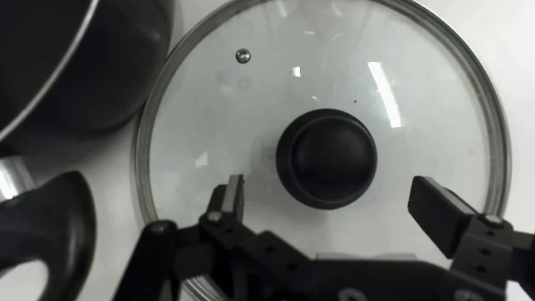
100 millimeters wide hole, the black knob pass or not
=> Yes.
